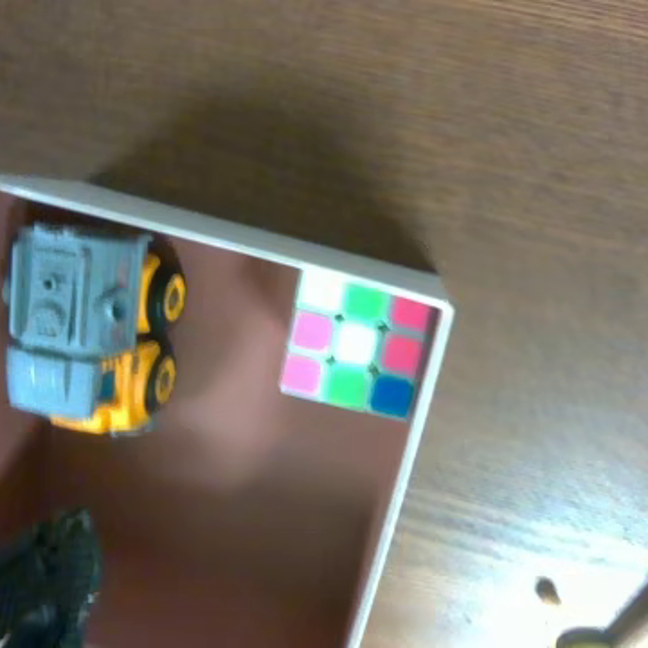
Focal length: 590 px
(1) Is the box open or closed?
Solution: The box is open at the top.
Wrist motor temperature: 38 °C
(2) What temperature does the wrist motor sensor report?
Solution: 38 °C
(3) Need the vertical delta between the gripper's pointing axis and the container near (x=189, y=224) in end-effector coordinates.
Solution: Up by 0.007 meters
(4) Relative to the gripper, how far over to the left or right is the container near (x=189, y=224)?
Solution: Left by 0.078 meters
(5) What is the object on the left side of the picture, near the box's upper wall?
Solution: A grey and yellow toy truck
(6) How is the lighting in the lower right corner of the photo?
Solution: There is a bright, washed-out glare on the wooden surface there.
